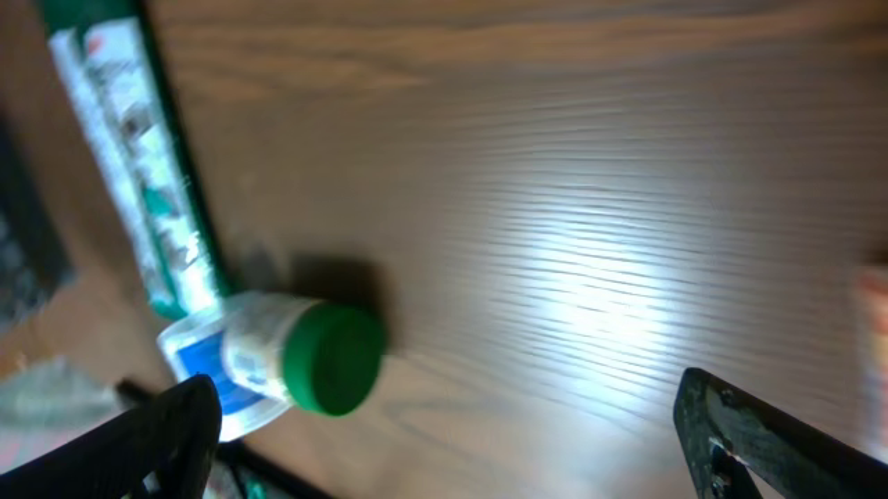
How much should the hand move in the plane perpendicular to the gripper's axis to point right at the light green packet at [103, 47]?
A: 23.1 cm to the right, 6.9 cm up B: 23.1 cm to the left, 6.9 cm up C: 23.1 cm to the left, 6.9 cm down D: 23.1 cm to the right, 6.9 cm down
B
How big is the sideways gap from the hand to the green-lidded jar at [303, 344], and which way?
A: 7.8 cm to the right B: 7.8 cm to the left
B
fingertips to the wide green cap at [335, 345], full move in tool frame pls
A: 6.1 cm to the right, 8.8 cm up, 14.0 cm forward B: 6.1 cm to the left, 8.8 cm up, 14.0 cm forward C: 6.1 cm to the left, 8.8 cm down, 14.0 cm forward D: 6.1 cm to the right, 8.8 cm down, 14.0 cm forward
C
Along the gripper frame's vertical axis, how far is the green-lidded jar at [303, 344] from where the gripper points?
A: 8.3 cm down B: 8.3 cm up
A
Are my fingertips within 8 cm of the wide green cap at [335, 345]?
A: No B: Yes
A
